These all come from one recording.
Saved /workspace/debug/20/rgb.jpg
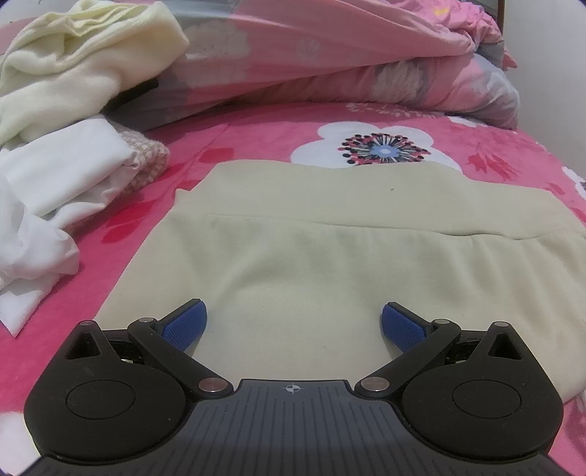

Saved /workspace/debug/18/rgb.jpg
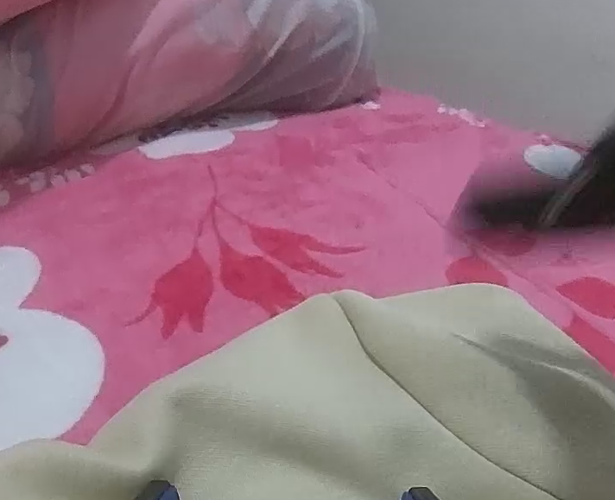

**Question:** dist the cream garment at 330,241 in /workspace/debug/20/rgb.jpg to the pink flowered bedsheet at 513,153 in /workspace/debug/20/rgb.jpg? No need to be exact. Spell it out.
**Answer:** Fifty-four centimetres

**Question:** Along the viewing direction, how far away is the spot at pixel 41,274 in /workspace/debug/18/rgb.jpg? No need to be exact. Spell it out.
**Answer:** Thirty-six centimetres

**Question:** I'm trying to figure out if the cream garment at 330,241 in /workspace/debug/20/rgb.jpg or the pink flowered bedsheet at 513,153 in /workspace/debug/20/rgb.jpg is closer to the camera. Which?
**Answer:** The cream garment

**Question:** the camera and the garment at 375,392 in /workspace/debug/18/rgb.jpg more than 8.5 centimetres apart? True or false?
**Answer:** True

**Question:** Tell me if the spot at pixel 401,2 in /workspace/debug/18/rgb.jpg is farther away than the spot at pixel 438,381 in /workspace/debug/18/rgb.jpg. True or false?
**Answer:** True

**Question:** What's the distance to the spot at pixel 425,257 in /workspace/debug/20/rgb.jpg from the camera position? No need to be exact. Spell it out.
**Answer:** Sixteen centimetres

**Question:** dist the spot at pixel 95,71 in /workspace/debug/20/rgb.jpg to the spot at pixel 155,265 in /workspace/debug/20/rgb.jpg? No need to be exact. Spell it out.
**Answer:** Twenty-six centimetres

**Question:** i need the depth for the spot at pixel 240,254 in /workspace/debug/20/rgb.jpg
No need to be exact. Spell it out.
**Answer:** Seventeen centimetres

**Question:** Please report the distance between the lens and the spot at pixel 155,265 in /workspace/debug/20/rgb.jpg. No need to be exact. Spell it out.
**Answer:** Sixteen centimetres

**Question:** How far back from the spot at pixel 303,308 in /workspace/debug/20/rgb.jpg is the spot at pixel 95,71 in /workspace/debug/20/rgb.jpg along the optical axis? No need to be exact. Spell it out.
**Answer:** Six centimetres

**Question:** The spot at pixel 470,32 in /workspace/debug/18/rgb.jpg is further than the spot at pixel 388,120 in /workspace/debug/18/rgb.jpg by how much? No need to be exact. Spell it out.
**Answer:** Ninety-two centimetres

